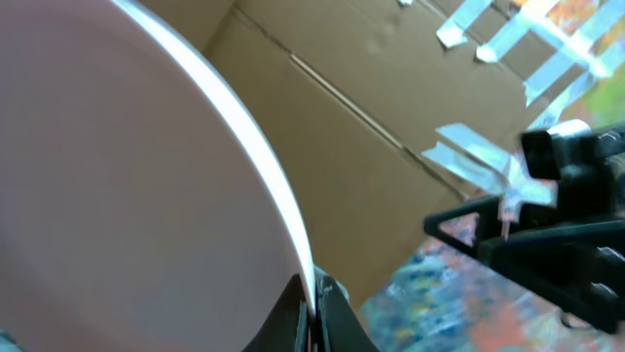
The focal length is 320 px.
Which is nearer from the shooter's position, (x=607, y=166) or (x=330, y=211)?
(x=607, y=166)

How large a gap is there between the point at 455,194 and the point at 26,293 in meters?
0.83

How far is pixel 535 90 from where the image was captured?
0.75m

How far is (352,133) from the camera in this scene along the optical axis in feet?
2.71

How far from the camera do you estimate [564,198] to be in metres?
0.22

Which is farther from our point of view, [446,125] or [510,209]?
[446,125]

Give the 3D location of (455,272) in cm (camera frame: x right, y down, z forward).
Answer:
(38.2, 25.7, 85.0)

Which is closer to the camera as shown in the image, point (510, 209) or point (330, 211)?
point (510, 209)

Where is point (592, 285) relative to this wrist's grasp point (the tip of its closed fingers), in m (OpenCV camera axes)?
(0.163, 0.029, 0.087)

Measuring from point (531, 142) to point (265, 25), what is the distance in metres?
0.74

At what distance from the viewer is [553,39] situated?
2.384 ft

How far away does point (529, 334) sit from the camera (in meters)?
0.85

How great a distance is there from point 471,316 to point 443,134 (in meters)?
0.51

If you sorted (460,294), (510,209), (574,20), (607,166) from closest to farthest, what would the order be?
(607,166)
(510,209)
(574,20)
(460,294)

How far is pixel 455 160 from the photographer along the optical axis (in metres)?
0.80

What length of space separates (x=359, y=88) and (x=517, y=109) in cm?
38.2

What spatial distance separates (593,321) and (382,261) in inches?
27.84

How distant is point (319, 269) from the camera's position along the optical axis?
35.46 inches

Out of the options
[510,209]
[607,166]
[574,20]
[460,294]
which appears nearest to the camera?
[607,166]

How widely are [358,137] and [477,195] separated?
1.094 feet

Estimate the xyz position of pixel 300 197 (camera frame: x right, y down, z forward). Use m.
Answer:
(-0.037, 0.055, 0.871)

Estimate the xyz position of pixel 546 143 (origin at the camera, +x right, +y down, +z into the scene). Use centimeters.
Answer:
(17.6, -2.5, 23.8)

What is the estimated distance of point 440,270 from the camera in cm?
85.5

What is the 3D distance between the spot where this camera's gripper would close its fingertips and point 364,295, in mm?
871

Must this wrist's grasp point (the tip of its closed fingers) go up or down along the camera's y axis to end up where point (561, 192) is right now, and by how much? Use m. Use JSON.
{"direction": "up", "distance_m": 0.023}

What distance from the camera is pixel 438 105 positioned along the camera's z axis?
785 mm

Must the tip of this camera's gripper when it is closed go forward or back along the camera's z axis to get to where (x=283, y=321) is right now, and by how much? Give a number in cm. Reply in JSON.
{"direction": "back", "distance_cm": 3.0}
